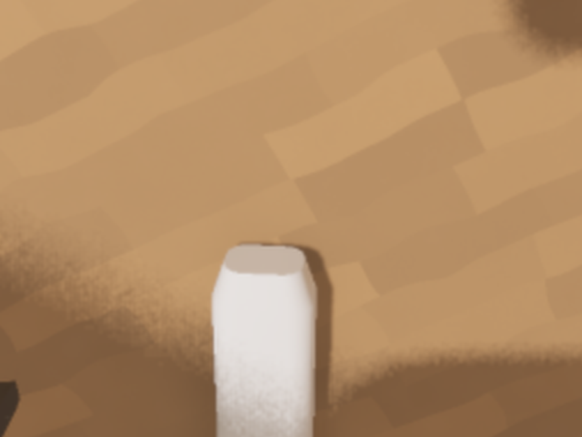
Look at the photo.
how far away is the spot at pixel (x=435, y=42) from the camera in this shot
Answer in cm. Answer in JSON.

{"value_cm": 13.8}

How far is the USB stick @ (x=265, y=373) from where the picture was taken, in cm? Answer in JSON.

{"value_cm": 15.7}

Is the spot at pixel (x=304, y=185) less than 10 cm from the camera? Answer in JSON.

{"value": false}

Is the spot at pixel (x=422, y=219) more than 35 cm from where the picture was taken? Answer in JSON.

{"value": false}

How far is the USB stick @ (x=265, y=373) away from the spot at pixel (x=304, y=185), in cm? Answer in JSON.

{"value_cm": 3.0}

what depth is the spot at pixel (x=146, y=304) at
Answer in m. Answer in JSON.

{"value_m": 0.165}

